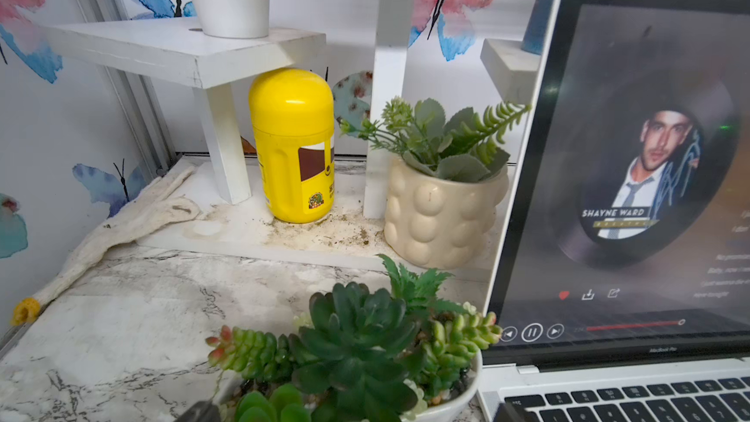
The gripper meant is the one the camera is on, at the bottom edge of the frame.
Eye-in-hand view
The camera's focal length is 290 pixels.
how far is the laptop @ (627, 297) in front of gripper along the direction its pointing
Answer in a sentence.
Answer: Along the tool axis, the laptop @ (627, 297) sits beyond the tool tip by 96 millimetres.
Does the laptop @ (627, 297) appear on the left or right relative to the tool tip? Answer in a sentence.
Answer: With the gripper as reference, the laptop @ (627, 297) sits to the right.
